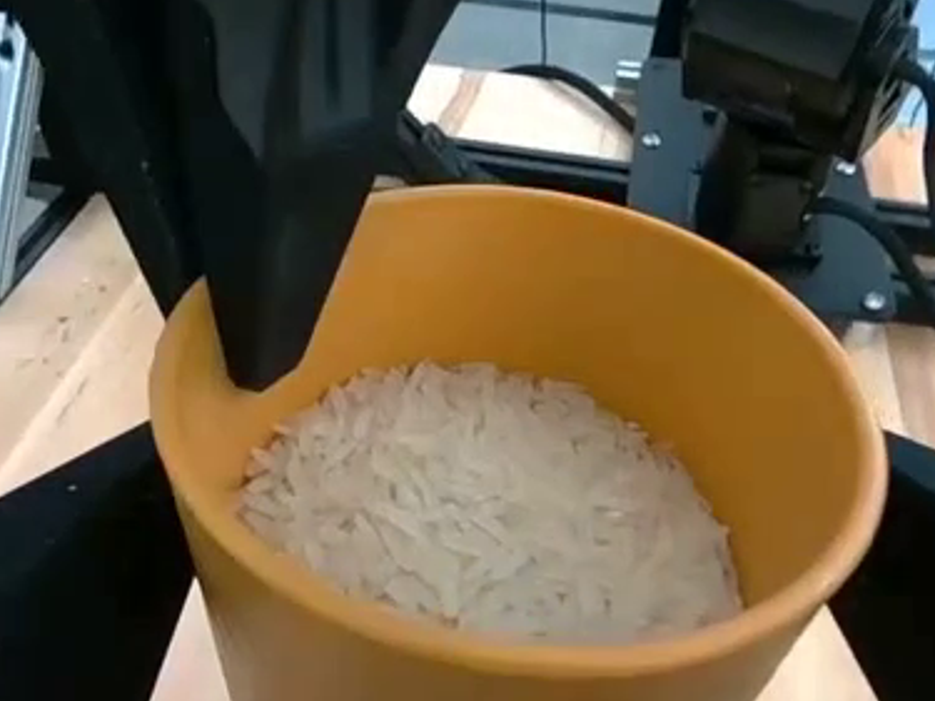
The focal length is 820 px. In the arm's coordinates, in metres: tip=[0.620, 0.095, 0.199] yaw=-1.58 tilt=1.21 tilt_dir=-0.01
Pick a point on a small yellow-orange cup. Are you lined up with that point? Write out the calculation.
Small yellow-orange cup: pixel (507, 490)
Where the gripper would land, going straight down: (507, 457)
Error right in the image ~ 0.000 m
Error up in the image ~ -0.005 m
Image right, in the arm's axes = (cos(yaw), sin(yaw)) = (cos(-1.58), sin(-1.58)) = (-0.009, -1.000)
Image up, in the arm's axes = (-sin(yaw), cos(yaw)) = (1.000, -0.009)
Move = error right * image right + error up * image up = 0.000 * (-0.009, -1.000) + (-0.005) * (1.000, -0.009) = (-0.005, 0.000) m
New position = tip + move = (0.620, 0.095) + (-0.005, 0.000) = (0.615, 0.095) m
Distance to move = sqrt((-0.005)**2 + 0.000**2) = 0.005 m
Lined up (within 0.02 m)? 0.005 < 0.02, so yes
